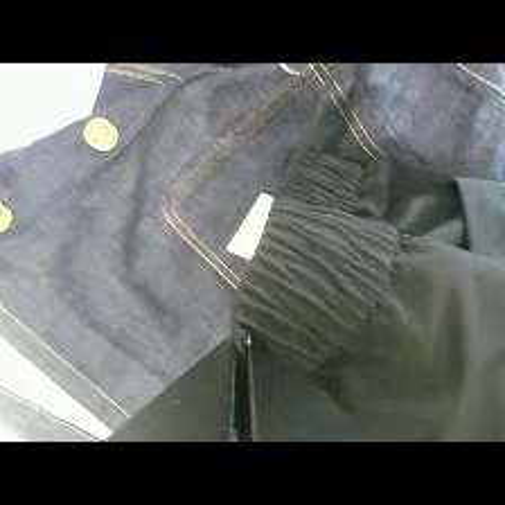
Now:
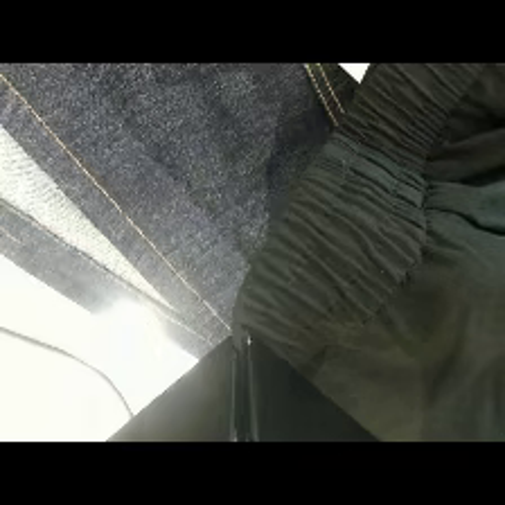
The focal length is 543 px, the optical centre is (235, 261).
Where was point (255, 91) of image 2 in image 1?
[182, 289]
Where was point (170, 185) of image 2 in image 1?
[131, 364]
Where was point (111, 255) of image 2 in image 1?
[94, 423]
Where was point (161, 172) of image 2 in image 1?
[123, 355]
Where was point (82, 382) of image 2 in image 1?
out of view
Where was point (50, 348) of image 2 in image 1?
out of view
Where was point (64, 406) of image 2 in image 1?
out of view
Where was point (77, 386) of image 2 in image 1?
out of view
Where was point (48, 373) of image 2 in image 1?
out of view
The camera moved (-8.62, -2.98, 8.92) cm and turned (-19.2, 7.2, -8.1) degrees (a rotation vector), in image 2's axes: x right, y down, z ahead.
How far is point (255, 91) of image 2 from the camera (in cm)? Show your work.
In image 1: (182, 289)
Lens distortion: small
With the camera's turn undone = (182, 289) rotated by (19.2, -7.2, 8.1) degrees = (117, 88)
Shift in x = 117 - 255 = -138 px
Pixels from centre = 117 - 235 = -118 px
Depth = (focal length × move right - pixels from centre × move ahead) / shift = (543 × (-8.62) - (-118) × 8.92) / (-138) = (-4680.66 - (-1052.56)) / (-138) = -3628.1 / (-138) = 26.3 cm
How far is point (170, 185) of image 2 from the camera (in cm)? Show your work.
In image 1: (131, 364)
Lens distortion: small
With the camera's turn undone = (131, 364) rotated by (19.2, -7.2, 8.1) degrees = (57, 160)
Shift in x = 57 - 170 = -113 px
Pixels from centre = 57 - 235 = -178 px
Depth = (focal length × move right - pixels from centre × move ahead) / shift = (543 × (-8.62) - (-178) × 8.92) / (-113) = (-4680.66 - (-1587.76)) / (-113) = -3092.9 / (-113) = 27.4 cm
